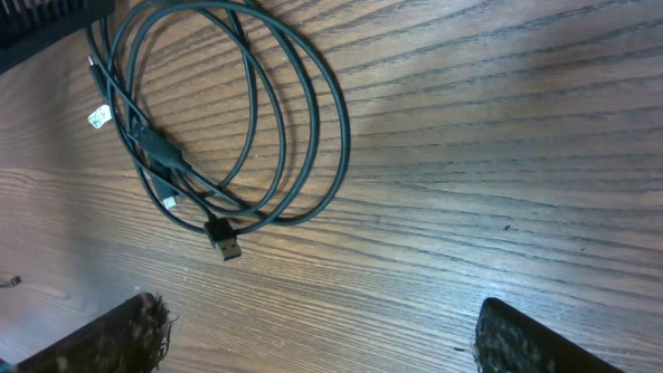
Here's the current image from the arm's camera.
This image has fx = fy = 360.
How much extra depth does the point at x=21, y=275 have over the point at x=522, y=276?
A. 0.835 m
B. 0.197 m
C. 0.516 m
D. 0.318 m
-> D
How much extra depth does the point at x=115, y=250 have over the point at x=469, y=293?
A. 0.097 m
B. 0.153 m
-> B
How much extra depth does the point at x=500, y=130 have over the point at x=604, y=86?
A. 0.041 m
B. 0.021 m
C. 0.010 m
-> B
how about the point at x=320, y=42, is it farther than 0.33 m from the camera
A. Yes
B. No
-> B
